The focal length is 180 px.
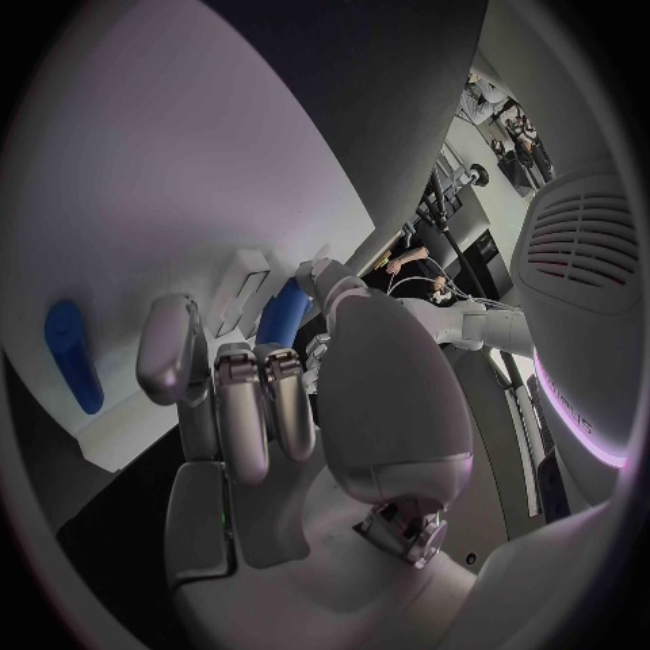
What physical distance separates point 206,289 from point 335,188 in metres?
0.099

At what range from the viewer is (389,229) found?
0.449 meters

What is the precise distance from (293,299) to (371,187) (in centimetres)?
12.4

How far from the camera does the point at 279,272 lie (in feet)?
0.389

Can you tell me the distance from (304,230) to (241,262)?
58 millimetres

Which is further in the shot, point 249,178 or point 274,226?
point 274,226

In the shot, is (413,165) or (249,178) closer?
(249,178)

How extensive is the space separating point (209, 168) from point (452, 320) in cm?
50.2

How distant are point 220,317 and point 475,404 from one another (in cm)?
233.8

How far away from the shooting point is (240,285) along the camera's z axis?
0.314 feet

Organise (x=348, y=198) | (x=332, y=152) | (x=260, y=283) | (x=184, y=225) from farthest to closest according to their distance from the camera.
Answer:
(x=348, y=198) > (x=260, y=283) > (x=332, y=152) > (x=184, y=225)

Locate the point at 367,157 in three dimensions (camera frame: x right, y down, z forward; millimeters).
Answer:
(35, -99, 111)

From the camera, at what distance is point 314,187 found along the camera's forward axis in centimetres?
9.7

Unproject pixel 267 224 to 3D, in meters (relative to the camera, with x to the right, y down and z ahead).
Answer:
(-0.029, -0.045, 0.094)

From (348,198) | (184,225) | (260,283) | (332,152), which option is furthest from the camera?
(348,198)

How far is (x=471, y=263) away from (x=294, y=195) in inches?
113.50

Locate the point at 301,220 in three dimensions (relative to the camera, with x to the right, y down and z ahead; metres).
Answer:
(-0.013, -0.057, 0.116)

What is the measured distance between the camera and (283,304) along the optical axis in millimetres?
130

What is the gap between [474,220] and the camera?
1.001 meters

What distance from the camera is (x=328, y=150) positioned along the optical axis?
79 millimetres

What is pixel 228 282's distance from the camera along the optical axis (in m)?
0.099

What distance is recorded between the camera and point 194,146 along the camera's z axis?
3.5cm
